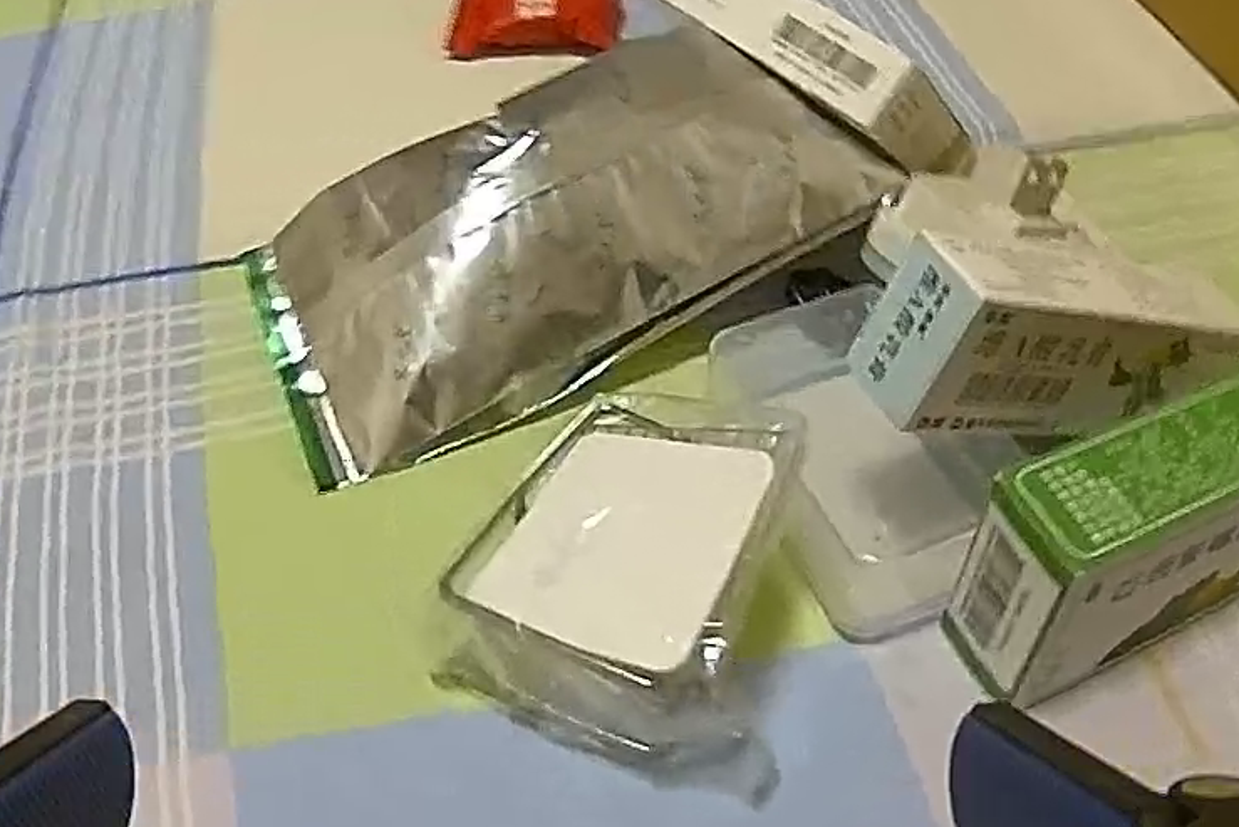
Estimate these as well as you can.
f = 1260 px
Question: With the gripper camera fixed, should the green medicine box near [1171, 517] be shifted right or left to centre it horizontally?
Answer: Left

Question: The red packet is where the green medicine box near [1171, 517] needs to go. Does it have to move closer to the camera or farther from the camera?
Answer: Farther

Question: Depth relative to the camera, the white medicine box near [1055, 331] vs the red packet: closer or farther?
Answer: Closer

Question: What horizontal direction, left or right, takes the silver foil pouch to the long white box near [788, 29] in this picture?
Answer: Right

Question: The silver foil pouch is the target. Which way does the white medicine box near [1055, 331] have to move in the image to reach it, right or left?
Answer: Left

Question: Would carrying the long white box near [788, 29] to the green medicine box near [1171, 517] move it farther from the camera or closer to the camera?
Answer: Closer

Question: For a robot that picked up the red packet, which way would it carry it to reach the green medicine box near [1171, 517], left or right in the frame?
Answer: Right

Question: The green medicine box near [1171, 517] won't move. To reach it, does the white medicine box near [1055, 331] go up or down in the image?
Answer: Down

